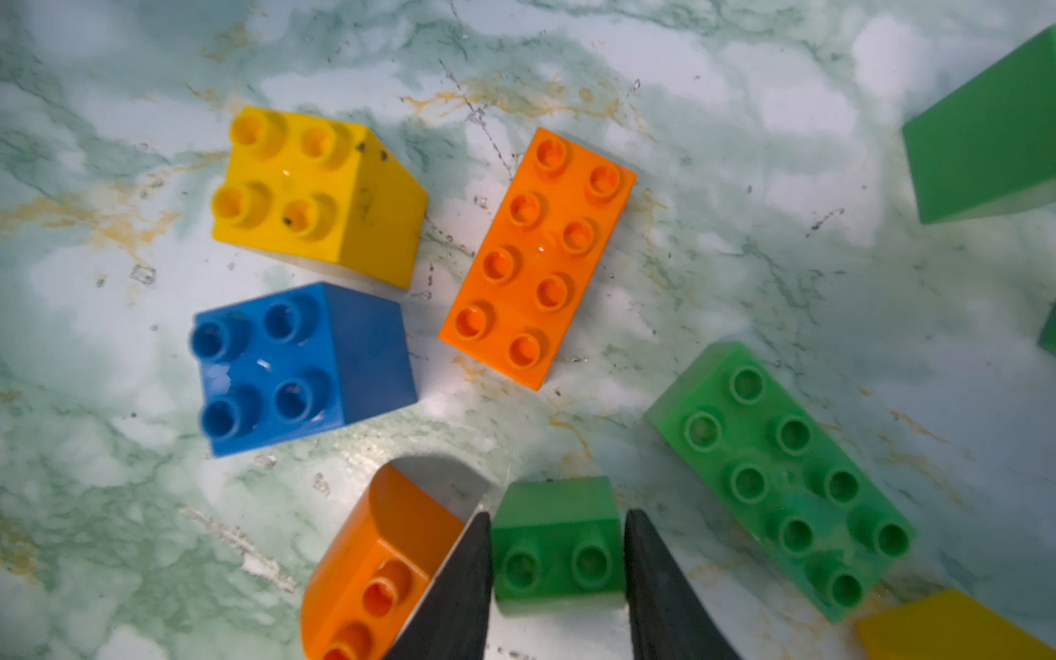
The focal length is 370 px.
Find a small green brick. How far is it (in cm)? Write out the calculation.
Position in the image: (753, 445)
Opposite edges: (737, 518), (826, 435)
Apparent span = √((826 - 737)² + (518 - 435)²) = 122 px
True span ≈ 3.1 cm
Distance = focal length × true span / apparent span = 370 × 3.1 / 122 = 9.4 cm
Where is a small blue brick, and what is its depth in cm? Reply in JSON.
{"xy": [302, 356], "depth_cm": 8.4}
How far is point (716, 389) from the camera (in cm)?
9.9
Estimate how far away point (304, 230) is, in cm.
8.6
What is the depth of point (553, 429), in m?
0.118
